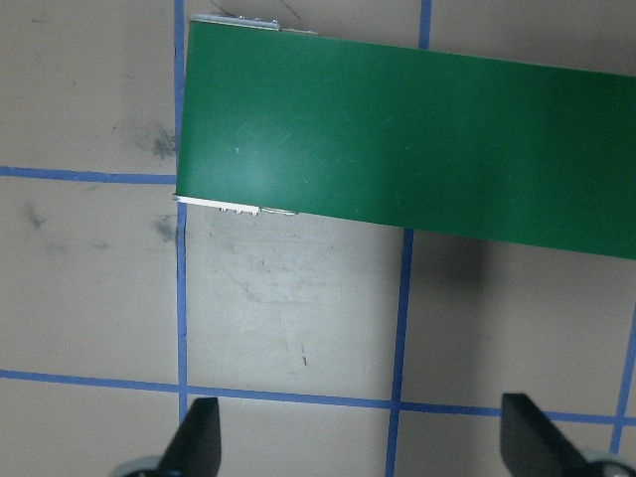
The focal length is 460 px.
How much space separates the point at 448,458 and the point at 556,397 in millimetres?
135

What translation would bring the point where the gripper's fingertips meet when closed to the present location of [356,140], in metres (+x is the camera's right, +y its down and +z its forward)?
(0.018, -0.143, 0.239)

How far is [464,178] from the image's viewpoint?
398mm

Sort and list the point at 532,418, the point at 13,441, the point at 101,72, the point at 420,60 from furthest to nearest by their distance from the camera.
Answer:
the point at 13,441 → the point at 101,72 → the point at 420,60 → the point at 532,418

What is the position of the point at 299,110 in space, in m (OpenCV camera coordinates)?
(-0.020, -0.110, 0.399)

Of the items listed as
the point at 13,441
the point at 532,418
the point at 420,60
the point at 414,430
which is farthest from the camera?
the point at 13,441

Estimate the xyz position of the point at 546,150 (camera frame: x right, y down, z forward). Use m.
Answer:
(0.191, -0.074, 0.391)

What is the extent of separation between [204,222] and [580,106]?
0.372 meters

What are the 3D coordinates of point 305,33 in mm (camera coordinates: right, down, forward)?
(-14, -173, 390)

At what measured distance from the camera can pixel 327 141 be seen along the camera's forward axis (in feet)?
1.316

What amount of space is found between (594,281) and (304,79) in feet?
1.167

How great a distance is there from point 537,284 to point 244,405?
346mm

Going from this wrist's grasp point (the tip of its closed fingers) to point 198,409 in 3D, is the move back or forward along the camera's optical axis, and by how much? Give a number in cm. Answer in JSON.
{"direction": "back", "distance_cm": 2.5}

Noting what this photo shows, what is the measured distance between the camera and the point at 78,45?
471 mm

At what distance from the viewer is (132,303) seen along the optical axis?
513 mm

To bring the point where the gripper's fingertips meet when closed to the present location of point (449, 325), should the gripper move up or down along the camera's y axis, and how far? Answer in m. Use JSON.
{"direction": "down", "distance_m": 0.035}

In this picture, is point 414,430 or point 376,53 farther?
point 414,430

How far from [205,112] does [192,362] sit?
0.280m

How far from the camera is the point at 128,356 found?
1.720 feet

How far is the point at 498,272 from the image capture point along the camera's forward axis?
1.570ft

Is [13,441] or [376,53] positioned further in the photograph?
[13,441]

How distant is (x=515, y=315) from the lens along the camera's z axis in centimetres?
48.4

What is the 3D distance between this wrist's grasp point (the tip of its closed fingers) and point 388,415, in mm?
385

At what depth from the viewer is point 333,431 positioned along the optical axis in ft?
1.711

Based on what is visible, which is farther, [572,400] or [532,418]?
[572,400]

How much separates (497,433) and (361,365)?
16.9 centimetres

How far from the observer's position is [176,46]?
1.523 feet
